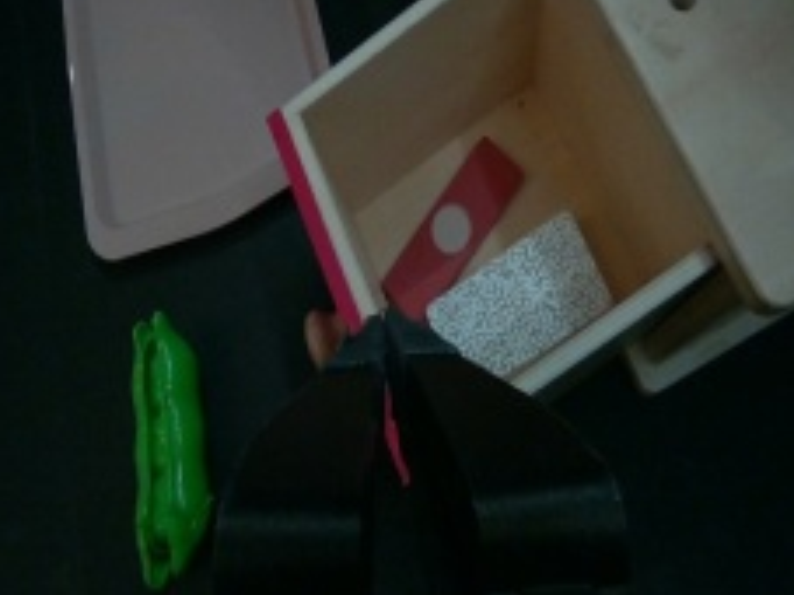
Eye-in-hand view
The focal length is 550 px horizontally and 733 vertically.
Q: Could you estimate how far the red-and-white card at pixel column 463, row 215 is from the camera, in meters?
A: About 0.266 meters
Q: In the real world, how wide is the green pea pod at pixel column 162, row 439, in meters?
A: About 0.030 meters
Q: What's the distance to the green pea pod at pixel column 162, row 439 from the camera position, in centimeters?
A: About 24.3 centimeters
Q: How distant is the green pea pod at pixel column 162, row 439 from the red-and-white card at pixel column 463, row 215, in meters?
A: About 0.159 meters
